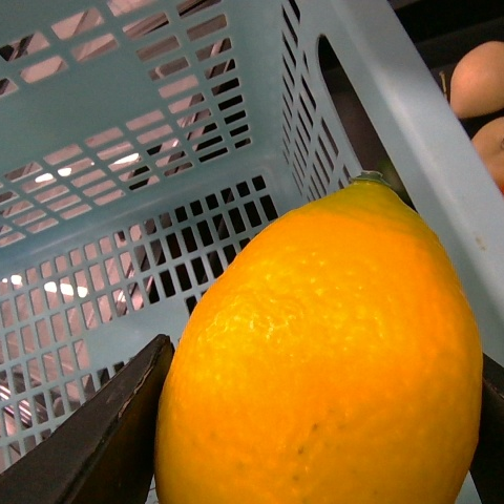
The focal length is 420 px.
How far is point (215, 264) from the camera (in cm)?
33.3
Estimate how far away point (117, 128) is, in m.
0.28
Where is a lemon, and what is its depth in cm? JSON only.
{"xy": [332, 358], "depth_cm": 6.4}
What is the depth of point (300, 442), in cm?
6.1
